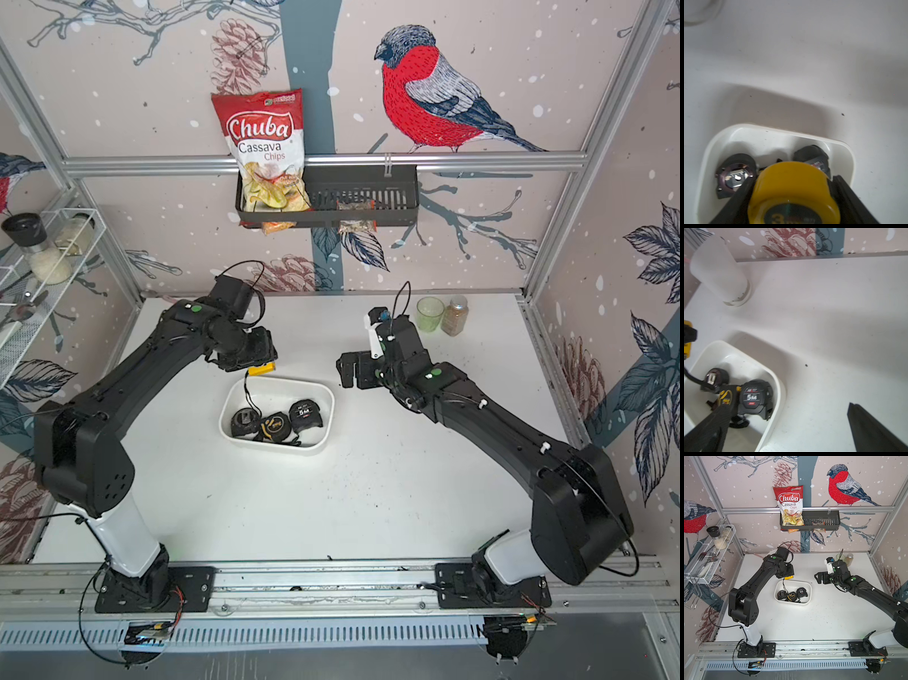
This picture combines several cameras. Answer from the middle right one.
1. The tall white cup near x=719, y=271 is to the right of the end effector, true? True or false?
False.
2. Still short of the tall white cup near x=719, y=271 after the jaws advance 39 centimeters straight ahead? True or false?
False.
